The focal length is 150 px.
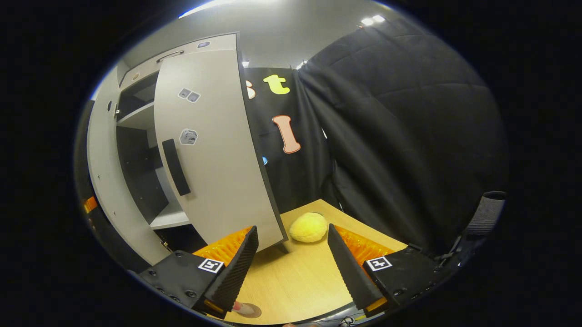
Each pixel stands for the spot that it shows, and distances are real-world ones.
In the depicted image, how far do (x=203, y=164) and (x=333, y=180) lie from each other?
40.10 inches

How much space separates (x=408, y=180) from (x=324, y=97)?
849mm

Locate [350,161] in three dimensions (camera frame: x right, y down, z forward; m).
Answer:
(0.409, -0.041, 0.955)

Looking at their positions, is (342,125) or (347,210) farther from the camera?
(347,210)

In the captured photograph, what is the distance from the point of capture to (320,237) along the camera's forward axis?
619mm

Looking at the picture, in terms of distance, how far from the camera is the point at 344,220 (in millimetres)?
726

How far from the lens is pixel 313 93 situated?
40.39 inches

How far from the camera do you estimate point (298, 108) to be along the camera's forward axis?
3.467 feet

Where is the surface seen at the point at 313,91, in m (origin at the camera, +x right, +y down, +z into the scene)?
(0.176, -0.692, 1.005)

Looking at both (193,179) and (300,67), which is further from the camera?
(300,67)

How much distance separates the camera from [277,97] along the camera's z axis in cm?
95.7

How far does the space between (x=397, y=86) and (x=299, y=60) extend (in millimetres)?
1006

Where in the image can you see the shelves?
[141, 116]

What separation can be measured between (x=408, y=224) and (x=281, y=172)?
93.9 cm

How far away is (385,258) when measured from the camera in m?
0.062

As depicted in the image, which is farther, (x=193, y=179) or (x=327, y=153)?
(x=327, y=153)

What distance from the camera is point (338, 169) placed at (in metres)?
1.107

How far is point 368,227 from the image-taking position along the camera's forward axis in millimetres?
600
